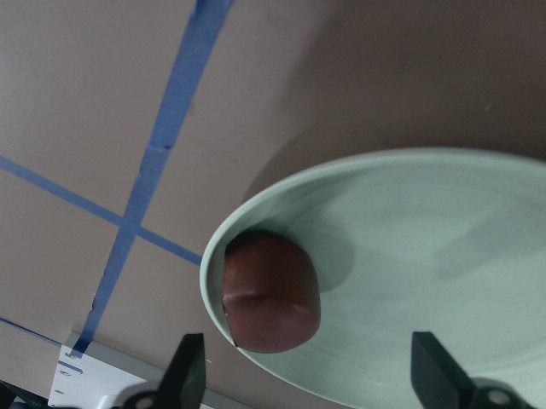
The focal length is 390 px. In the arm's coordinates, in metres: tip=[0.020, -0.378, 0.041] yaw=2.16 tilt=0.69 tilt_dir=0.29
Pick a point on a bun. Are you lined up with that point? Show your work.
Bun: at (271, 293)
Going straight down, the gripper lands at: (310, 325)
Gap right in the picture ~ -0.016 m
Gap up in the picture ~ 0.021 m
Picture right, in the arm's axes = (cos(yaw), sin(yaw)) = (cos(2.16), sin(2.16)) = (-0.556, 0.831)
Picture up, in the arm's axes = (-sin(yaw), cos(yaw)) = (-0.831, -0.556)
Move = gap right * picture right + gap up * picture up = -0.016 * (-0.556, 0.831) + 0.021 * (-0.831, -0.556) = (-0.009, -0.025) m
Goal = tip + move = (0.020, -0.378) + (-0.009, -0.025) = (0.011, -0.403) m
Length of the move = sqrt((-0.009)**2 + (-0.025)**2) = 0.027 m
Lined up (within 0.02 m)? 0.027 >= 0.02, so no
